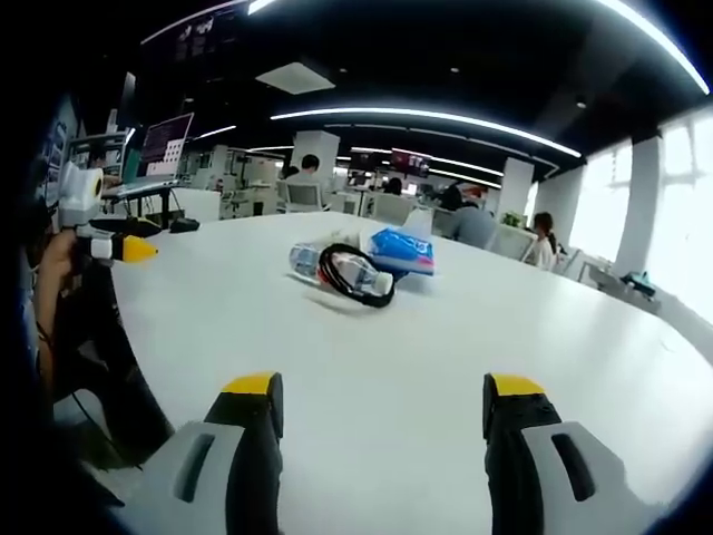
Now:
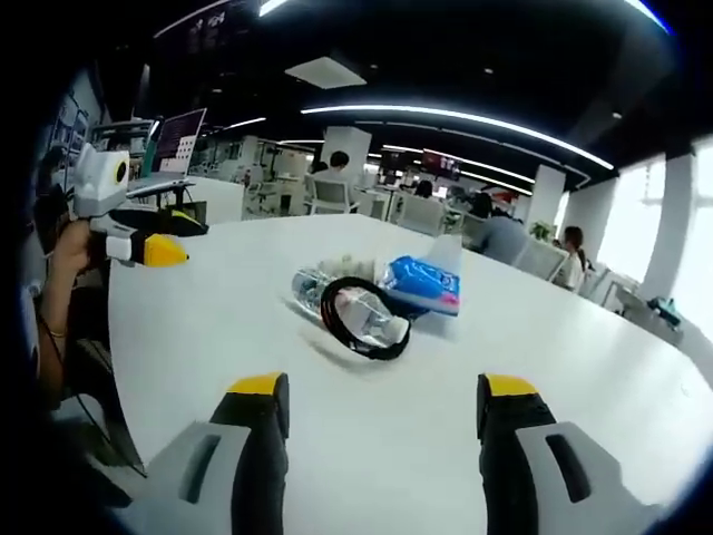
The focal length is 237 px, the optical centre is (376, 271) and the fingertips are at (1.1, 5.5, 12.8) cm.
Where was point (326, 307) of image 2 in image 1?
[324, 266]
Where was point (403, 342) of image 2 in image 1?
[390, 294]
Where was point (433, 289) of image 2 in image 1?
[410, 253]
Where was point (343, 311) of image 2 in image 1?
[339, 267]
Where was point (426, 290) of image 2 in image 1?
[404, 254]
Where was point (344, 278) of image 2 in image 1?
[336, 244]
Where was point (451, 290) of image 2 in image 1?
[425, 253]
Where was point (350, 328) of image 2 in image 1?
[346, 279]
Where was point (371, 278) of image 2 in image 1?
[358, 246]
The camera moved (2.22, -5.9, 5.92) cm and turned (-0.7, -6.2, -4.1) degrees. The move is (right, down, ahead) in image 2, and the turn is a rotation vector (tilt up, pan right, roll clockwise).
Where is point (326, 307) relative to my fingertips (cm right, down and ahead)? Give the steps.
In image 1: (324, 266)
Lens distortion: small
With the camera's turn undone = (324, 266) rotated by (0.7, 6.2, 4.1) degrees = (351, 260)
Parallax in y = 260 - 307 = -47 px
Pixels from centre = 260 - 271 = -11 px
Depth = (focal length · move down - pixels from centre · move ahead) / parallax = (237 · (-5.9) - (-11) · 5.92) / (-47) = (-1398.3 - (-65.12)) / (-47) = -1333.18 / (-47) = 28.4 cm
Right of the camera ≈ -6.2 cm
Down from the camera ≈ 4.3 cm
Offset = (right, down, depth) - fingertips = (-6.2, 4.3, 28.4) - (1.1, 5.5, 12.8) = (-7.3, -1.2, 15.6) cm
Between the fingers? no
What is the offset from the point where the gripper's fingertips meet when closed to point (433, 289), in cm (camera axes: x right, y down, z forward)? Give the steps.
In image 1: (410, 253)
Lens distortion: small
With the camera's turn undone = (410, 253) rotated by (0.7, 6.2, 4.1) degrees = (438, 253)
Parallax in y = 253 - 289 = -36 px
Pixels from centre = 253 - 271 = -18 px
Depth = (focal length · move down - pixels from centre · move ahead) / parallax = (237 · (-5.9) - (-18) · 5.92) / (-36) = (-1398.3 - (-106.56)) / (-36) = -1291.74 / (-36) = 35.9 cm
Right of the camera ≈ 8.8 cm
Down from the camera ≈ 2.7 cm
Offset = (right, down, depth) - fingertips = (8.8, 2.7, 35.9) - (1.1, 5.5, 12.8) = (7.7, -2.8, 23.1) cm
Between the fingers? no
